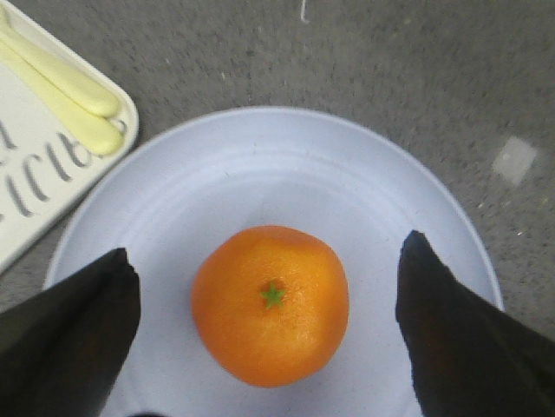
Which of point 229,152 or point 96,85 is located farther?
point 96,85

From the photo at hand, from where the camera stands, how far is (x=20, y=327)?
6.9cm

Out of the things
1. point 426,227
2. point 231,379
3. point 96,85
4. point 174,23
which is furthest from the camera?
point 174,23

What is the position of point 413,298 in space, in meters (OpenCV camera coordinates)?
(0.033, 0.026, 0.103)

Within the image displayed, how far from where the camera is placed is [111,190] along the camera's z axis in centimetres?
22.8

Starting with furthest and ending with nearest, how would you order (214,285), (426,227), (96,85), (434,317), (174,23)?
(174,23) → (96,85) → (426,227) → (214,285) → (434,317)

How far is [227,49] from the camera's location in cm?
31.4

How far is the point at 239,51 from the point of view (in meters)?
0.314

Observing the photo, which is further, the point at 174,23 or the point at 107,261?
the point at 174,23

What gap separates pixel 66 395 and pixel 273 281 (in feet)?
0.369

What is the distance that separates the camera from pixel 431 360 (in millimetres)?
93

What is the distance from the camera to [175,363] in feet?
0.719

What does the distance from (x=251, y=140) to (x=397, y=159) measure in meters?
0.088

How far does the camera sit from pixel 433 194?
0.804 ft

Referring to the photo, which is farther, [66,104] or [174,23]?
[174,23]

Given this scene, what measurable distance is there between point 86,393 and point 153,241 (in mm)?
162

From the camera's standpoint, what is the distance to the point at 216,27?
32.3 centimetres

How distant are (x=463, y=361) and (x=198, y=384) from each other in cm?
16.7

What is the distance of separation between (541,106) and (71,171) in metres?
0.319

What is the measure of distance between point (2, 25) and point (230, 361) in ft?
0.911

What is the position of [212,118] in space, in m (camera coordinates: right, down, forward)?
(-0.038, -0.041, 0.247)

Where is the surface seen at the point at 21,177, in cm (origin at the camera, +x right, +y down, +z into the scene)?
(-15.7, -0.7, 26.2)

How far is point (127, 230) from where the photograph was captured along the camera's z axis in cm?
23.7
